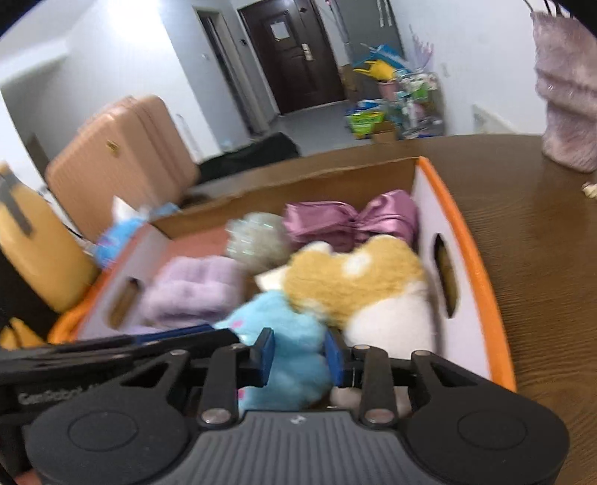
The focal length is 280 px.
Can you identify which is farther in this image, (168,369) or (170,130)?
(170,130)

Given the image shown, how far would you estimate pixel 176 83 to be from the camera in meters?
1.99

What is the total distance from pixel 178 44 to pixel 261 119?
1.84 meters

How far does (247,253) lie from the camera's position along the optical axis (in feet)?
0.80

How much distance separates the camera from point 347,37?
1915mm

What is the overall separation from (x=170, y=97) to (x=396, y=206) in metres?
2.81

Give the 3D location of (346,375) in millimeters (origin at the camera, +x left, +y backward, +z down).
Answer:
(-17, -94, 38)

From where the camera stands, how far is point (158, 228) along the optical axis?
32.2cm

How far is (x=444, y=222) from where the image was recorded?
0.17 meters

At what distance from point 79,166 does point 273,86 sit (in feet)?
14.53

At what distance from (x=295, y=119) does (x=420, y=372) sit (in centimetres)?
435.7

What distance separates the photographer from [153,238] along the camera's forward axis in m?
0.31

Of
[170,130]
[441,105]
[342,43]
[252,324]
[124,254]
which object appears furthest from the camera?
[342,43]

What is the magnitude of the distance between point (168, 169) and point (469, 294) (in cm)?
48.5

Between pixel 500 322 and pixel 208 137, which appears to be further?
pixel 208 137

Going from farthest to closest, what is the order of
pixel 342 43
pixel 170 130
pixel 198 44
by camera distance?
pixel 342 43 → pixel 198 44 → pixel 170 130

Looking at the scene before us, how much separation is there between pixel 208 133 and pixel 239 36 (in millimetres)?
2289

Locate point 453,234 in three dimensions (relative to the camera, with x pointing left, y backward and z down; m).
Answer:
(-0.097, -0.155, -0.022)

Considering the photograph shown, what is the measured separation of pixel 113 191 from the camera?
0.41m

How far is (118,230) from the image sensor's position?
1.162ft

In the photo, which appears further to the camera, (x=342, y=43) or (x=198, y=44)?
(x=342, y=43)

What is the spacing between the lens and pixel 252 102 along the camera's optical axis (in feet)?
10.88

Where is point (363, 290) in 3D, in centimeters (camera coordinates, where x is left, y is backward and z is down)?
(-3.8, -16.2, 1.2)
